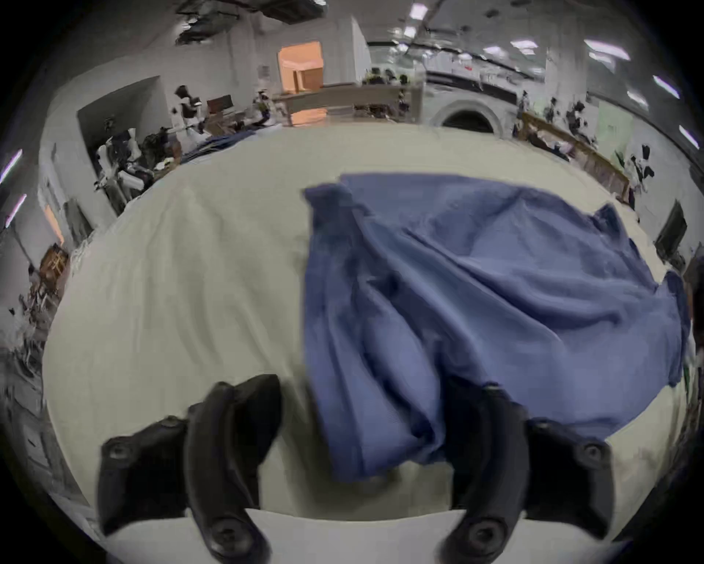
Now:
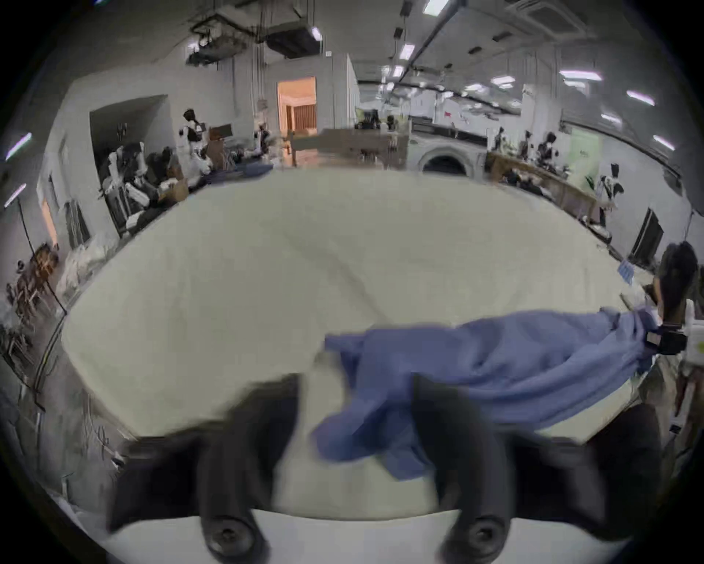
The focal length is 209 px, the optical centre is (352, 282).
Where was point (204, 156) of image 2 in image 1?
[201, 131]
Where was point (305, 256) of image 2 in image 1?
[190, 294]
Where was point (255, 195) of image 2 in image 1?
[207, 170]
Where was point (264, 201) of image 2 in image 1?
[208, 178]
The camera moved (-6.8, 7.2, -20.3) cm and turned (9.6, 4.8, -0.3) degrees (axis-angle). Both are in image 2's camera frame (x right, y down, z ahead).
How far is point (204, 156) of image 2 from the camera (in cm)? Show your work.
Match in image 1: (201, 131)
Lens distortion: too large to triangulate
Depth ≈ 242.5 cm
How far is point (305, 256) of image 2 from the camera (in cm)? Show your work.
Match in image 1: (190, 294)
Lens distortion: too large to triangulate
Depth ≈ 32.5 cm
